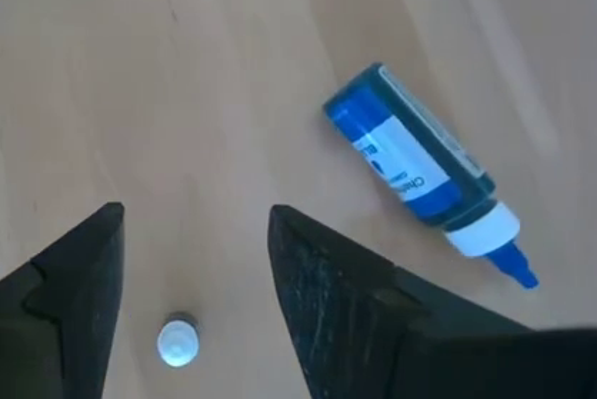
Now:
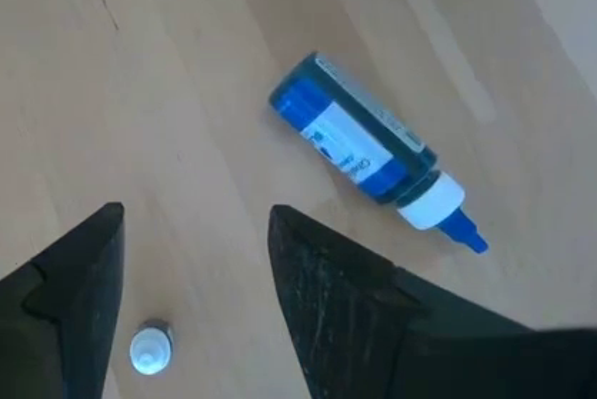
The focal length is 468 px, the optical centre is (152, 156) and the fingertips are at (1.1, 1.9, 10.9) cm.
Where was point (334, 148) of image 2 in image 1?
[387, 162]
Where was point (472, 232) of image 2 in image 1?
[522, 266]
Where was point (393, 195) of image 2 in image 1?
[444, 218]
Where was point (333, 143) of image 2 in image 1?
[386, 158]
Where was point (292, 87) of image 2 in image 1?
[349, 97]
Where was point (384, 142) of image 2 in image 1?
[442, 162]
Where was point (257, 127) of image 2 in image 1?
[307, 135]
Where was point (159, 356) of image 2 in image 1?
[187, 349]
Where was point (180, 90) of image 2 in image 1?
[233, 89]
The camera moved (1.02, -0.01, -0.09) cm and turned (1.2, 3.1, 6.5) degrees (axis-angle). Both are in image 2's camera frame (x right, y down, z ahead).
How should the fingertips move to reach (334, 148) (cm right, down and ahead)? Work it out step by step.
In image 1: (387, 162)
Lens distortion: small
Corrected for the turn = (387, 162) rotated by (-1.2, -3.1, -6.5) degrees = (356, 147)
Parallax in x = 356 − 334 = 22 px
Pixels from centre = 356 − 152 = 204 px
Depth = (focal length × move right − pixels from centre × move ahead) / parallax = (468 × 1.02 − 204 × (-0.09)) / 22 = (477.36 − (-18.36)) / 22 = 495.72 / 22 = 22.5 cm
Right of the camera = (x − centre x) × depth / focal length = (334 − 152) × 22.5 / 468 = 8.8 cm
Down from the camera = (y − centre y) × depth / focal length = (148 − 156) × 22.5 / 468 = -0.4 cm
From the fingertips = (right, down, depth) − fingertips = (8.8, -0.4, 22.5) − (1.1, 1.9, 10.9) = (7.7, -2.3, 11.6) cm
Would the fingertips close on that exact spot? no
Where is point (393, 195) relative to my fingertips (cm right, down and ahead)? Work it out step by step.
In image 1: (444, 218)
Lens distortion: small
Corrected for the turn = (444, 218) rotated by (-1.2, -3.1, -6.5) degrees = (416, 195)
Parallax in x = 416 − 393 = 23 px
Pixels from centre = 416 − 152 = 264 px
Depth = (focal length × move right − pixels from centre × move ahead) / parallax = (468 × 1.02 − 264 × (-0.09)) / 23 = (477.36 − (-23.76)) / 23 = 501.12 / 23 = 21.8 cm
Right of the camera ≈ 11.4 cm
Down from the camera ≈ 1.8 cm
From the fingertips = (right, down, depth) − fingertips = (11.4, 1.8, 21.8) − (1.1, 1.9, 10.9) = (10.3, -0.1, 10.9) cm
Would the fingertips close on that exact spot? no
